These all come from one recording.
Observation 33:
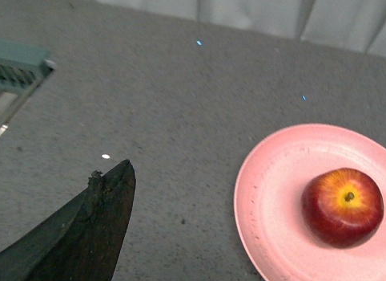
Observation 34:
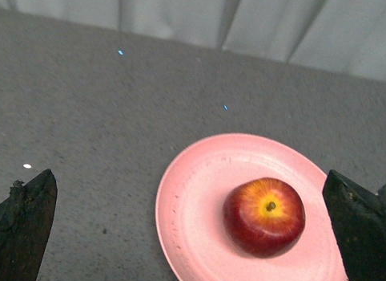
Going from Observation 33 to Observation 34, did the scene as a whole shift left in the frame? yes
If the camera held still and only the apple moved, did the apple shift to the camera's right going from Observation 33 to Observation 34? no
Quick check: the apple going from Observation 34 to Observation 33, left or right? right
